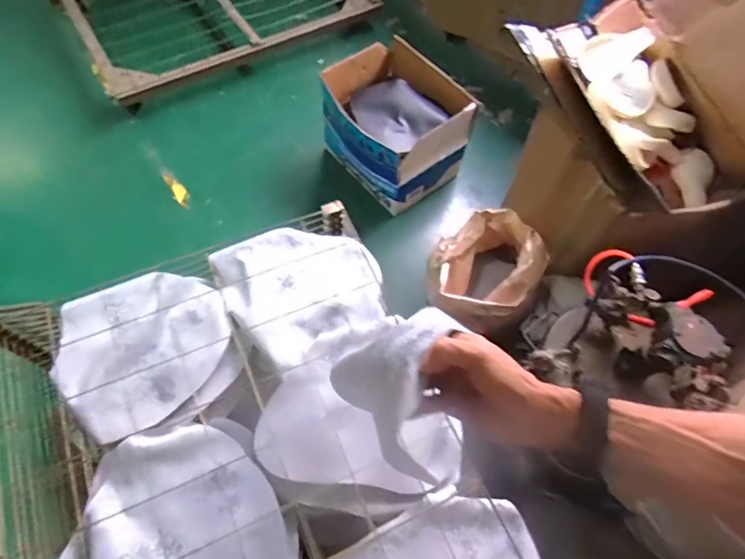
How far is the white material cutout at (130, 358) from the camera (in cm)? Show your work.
Opposite edges: (55, 383), (227, 320)
Physical size: about 33.8 cm
Size in pixels = sqrt((227 - 55)^2 + (383 - 320)^2) = 183 px
Focal length: about 450 px
Depth = focal length * physical size / size in pixels = 450 * 33.8 / 183 = 83.1 cm
